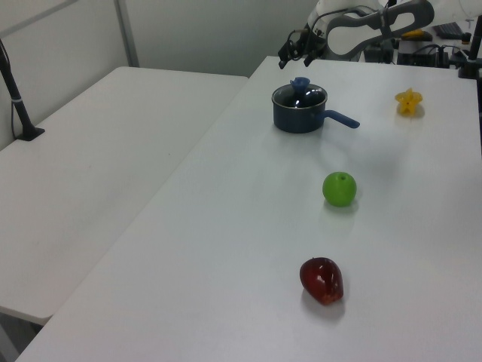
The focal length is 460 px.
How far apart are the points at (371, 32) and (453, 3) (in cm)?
17.1
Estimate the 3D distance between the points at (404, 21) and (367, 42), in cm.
9.7
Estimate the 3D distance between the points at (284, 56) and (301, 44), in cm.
5.8
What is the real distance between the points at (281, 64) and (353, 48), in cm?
30.7
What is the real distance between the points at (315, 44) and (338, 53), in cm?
16.8
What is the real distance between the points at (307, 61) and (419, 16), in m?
0.466
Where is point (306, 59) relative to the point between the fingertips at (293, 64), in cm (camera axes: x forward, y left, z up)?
1.2, -4.0, 1.7
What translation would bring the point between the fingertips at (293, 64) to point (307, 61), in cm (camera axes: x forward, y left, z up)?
0.7, -4.4, 1.1
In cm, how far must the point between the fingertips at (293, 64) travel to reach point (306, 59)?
4.6
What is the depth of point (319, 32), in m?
1.208
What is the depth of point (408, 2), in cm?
97.0
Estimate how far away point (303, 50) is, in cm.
130.0
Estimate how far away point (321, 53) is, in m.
1.359
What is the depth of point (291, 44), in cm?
127.2
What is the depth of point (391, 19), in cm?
99.6
